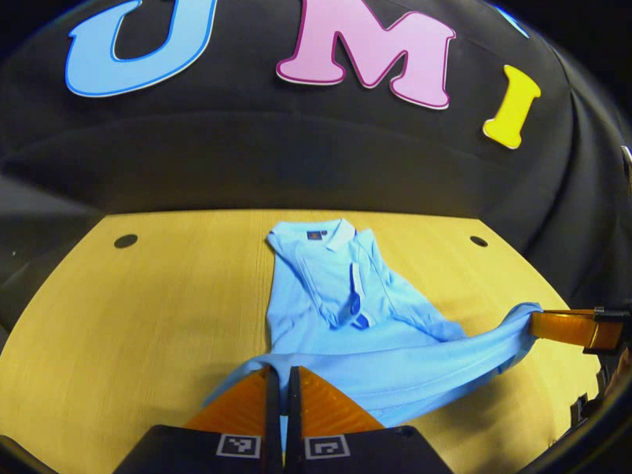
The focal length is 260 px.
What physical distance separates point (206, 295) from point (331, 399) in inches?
11.15

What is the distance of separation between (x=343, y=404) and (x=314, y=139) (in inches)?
18.15

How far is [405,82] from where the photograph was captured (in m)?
0.37

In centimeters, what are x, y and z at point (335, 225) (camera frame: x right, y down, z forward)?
(4.2, -2.9, 54.2)

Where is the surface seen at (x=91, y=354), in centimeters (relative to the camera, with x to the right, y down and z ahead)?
(-28.1, 16.4, 18.6)

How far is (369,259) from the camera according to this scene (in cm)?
43.6

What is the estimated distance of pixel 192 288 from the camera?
1.093 feet

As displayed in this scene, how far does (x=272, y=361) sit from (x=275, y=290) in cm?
21.1

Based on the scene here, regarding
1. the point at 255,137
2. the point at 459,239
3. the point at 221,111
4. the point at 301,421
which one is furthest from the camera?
the point at 459,239

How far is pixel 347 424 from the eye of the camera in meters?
0.07

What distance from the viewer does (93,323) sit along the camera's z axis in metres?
0.23

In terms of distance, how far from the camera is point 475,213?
0.68m

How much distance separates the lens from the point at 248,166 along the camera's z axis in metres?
0.47

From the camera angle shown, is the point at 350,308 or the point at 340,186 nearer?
the point at 350,308

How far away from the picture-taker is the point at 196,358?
22.9 cm

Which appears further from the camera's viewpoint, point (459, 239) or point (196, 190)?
point (459, 239)

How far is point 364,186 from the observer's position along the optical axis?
1.813 feet

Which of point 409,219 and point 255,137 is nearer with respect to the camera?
point 255,137

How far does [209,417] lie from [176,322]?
0.812 ft

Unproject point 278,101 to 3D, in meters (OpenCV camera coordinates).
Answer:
(-0.056, -0.268, 0.371)

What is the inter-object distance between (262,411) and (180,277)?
1.100 feet

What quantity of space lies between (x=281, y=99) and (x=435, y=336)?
18.73 inches

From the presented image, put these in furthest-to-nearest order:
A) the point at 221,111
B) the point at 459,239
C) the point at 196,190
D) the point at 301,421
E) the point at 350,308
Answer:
the point at 459,239
the point at 196,190
the point at 221,111
the point at 350,308
the point at 301,421
